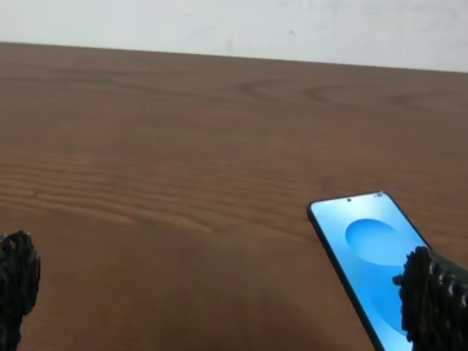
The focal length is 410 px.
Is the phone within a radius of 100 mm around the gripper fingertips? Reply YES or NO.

NO

